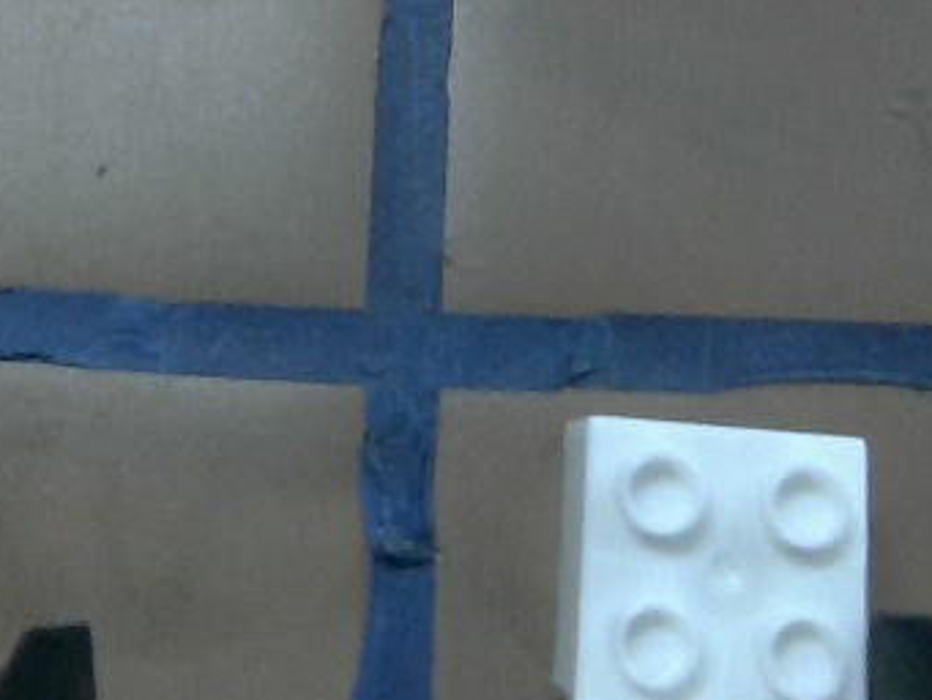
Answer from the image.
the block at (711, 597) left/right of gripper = Right
